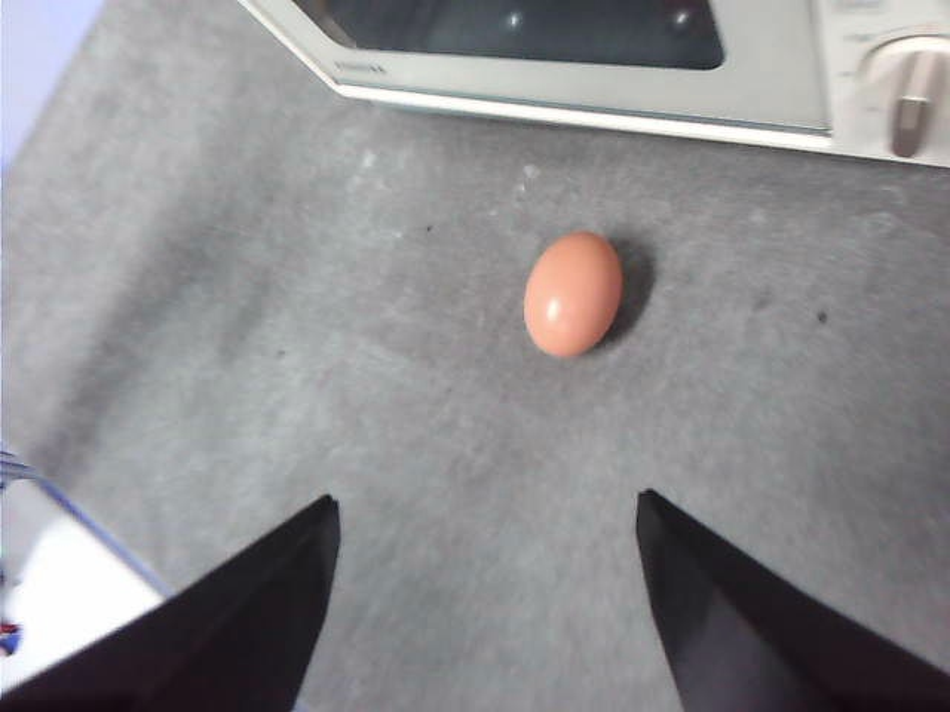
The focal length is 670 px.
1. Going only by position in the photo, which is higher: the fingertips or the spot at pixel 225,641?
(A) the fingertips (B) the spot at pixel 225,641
(A)
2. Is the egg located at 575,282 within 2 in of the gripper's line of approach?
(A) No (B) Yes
(B)
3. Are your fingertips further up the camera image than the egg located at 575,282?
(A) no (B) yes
(A)
